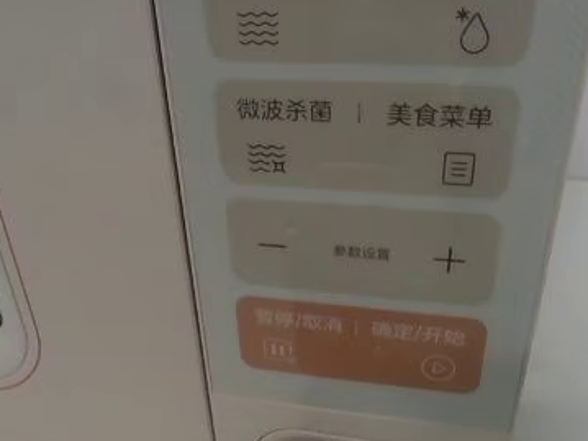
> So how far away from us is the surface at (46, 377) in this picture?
186 mm
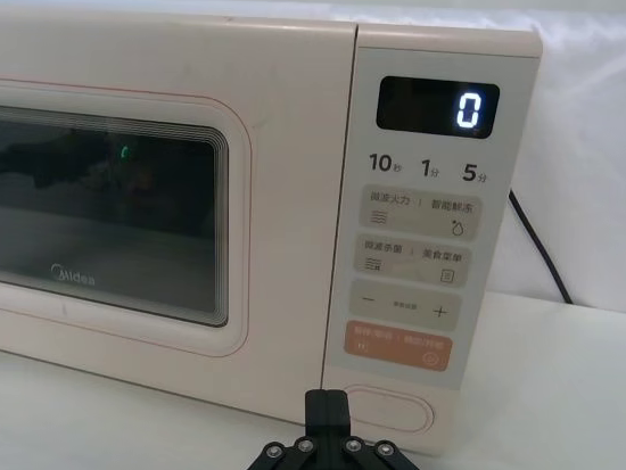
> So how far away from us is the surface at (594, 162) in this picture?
459 mm
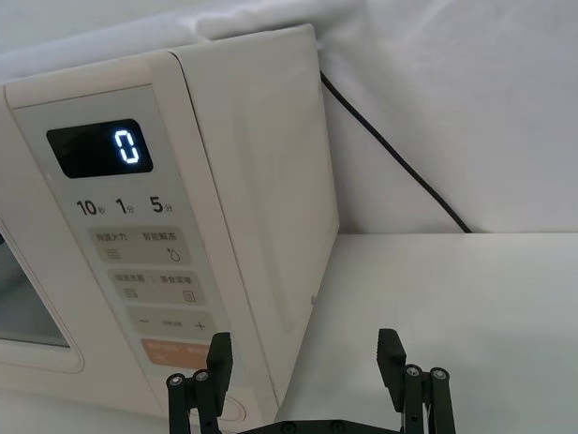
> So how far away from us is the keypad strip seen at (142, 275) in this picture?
199 mm
